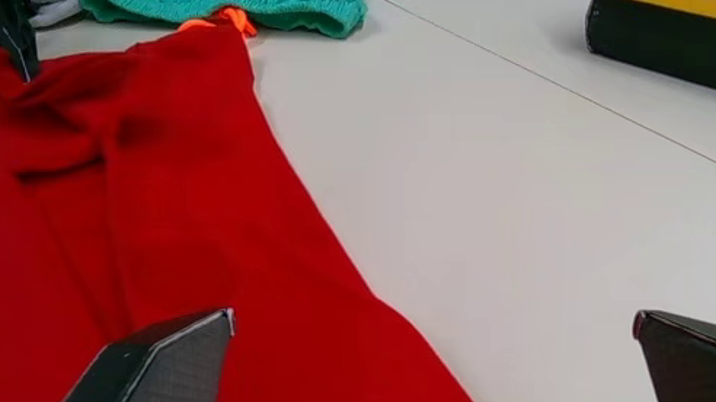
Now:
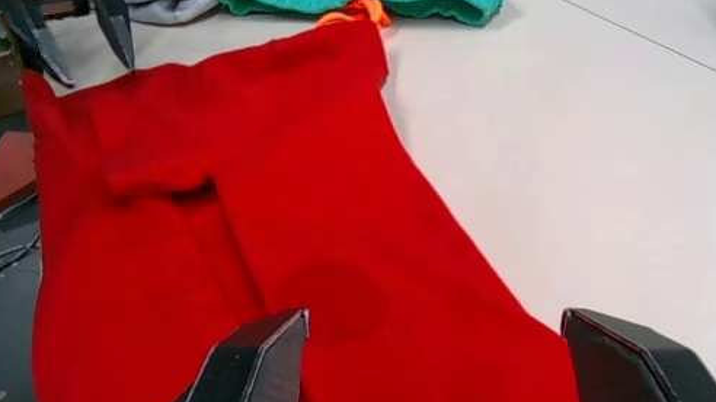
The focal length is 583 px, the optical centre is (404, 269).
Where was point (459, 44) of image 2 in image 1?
[321, 54]
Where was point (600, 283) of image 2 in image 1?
[425, 250]
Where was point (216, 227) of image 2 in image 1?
[58, 212]
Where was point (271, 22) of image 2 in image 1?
[137, 30]
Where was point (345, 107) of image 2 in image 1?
[201, 104]
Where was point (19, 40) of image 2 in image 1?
out of view
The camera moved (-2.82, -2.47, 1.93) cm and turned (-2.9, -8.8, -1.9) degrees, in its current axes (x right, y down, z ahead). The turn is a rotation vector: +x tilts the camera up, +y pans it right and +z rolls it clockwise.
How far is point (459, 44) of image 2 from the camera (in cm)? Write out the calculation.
In image 1: (321, 54)
Lens distortion: small
With the camera's turn undone = (321, 54) rotated by (2.9, 8.8, 1.9) degrees = (418, 21)
Parallax in x = 418 - 459 = -41 px
Pixels from centre = 418 - 404 = 14 px
Depth = (focal length * move right - pixels from centre * move ahead) / parallax = (583 * (-2.82) - 14 * 1.93) / (-41) = (-1644.06 - 27.02) / (-41) = -1671.08 / (-41) = 40.8 cm
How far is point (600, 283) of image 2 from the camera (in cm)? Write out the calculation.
In image 1: (425, 250)
Lens distortion: small
With the camera's turn undone = (425, 250) rotated by (2.9, 8.8, 1.9) degrees = (517, 222)
Parallax in x = 517 - 600 = -83 px
Pixels from centre = 517 - 404 = 113 px
Depth = (focal length * move right - pixels from centre * move ahead) / parallax = (583 * (-2.82) - 113 * 1.93) / (-83) = (-1644.06 - 218.09) / (-83) = -1862.15 / (-83) = 22.4 cm
